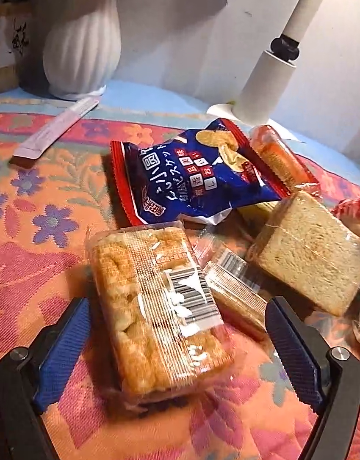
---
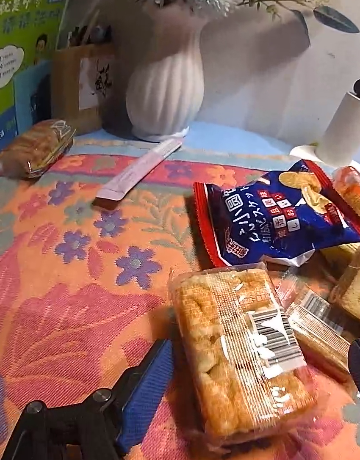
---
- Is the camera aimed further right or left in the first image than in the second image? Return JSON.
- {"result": "right"}
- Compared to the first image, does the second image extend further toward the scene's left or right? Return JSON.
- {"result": "left"}
